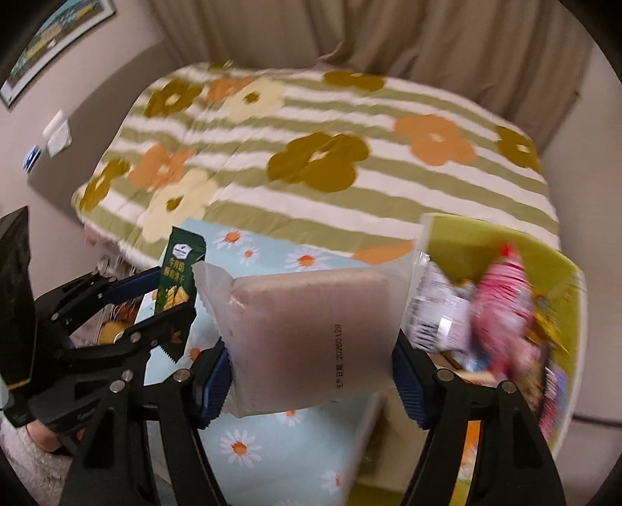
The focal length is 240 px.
Which of these two is further from the camera: the spot at (x=172, y=348), the spot at (x=313, y=116)? Answer: My answer is the spot at (x=313, y=116).
what is distance between the spot at (x=421, y=220) and the spot at (x=143, y=179)
Report lengths in m. Answer: ~0.875 m
Estimate the camera's range to the spot at (x=332, y=203). Report lengths in m. Answer: Looks like 0.567 m.
Find the depth of the spot at (x=364, y=167). Report lengths in m. Answer: Approximately 0.598 m.
Now find how far the spot at (x=364, y=167) is from the spot at (x=172, y=348). Report lengths in m. Answer: My estimate is 0.610 m.
Now find how far the spot at (x=313, y=116) is from the spot at (x=297, y=82). Report lengths in m. Answer: Roughly 0.260 m in a straight line.
Ranking the spot at (x=143, y=179) and the spot at (x=421, y=220) by distance from the camera, which comes out farther? Answer: It's the spot at (x=143, y=179).
